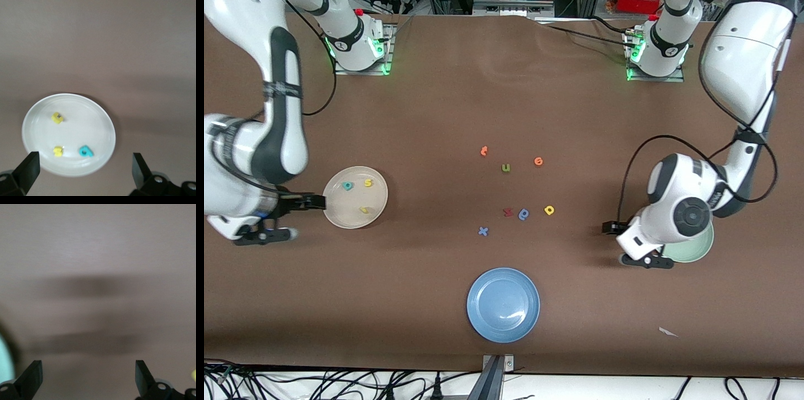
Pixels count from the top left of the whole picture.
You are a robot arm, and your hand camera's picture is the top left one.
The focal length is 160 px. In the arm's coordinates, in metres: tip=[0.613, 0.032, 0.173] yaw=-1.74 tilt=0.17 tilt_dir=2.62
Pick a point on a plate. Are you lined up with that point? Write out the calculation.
Plate: at (89, 118)
Going straight down, the gripper lands at: (96, 106)
Gap right in the image ≈ -0.017 m
Gap up in the image ≈ -0.032 m
Image right, in the arm's axes = (cos(yaw), sin(yaw)) = (cos(-1.74), sin(-1.74)) = (-0.168, -0.986)
Image up, in the arm's axes = (-sin(yaw), cos(yaw)) = (0.986, -0.168)
Move = gap right · image right + gap up · image up = -0.017 · (-0.168, -0.986) + (-0.032) · (0.986, -0.168) = (-0.029, 0.022) m
Goal = tip + move = (0.613, 0.032) + (-0.029, 0.022) = (0.584, 0.054) m
Length of the move = √((-0.029)² + 0.022²) = 0.036 m
Lined up (within 0.02 m)? 0.036 ≥ 0.02, so no
